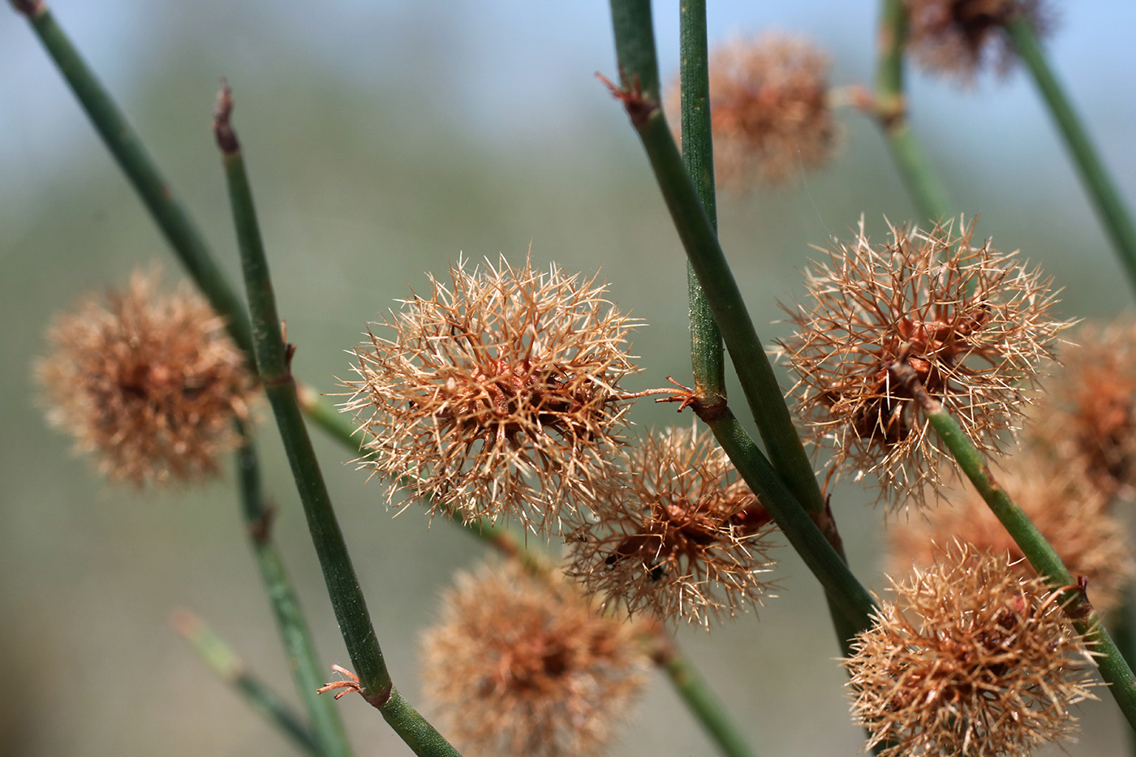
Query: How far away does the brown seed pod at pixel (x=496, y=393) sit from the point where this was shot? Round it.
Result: 5 cm
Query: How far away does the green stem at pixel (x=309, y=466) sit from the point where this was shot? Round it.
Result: 6 cm
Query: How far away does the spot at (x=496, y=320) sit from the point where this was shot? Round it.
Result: 6 cm
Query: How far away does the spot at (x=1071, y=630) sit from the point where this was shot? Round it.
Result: 5 cm
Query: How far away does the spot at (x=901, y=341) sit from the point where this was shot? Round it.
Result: 5 cm
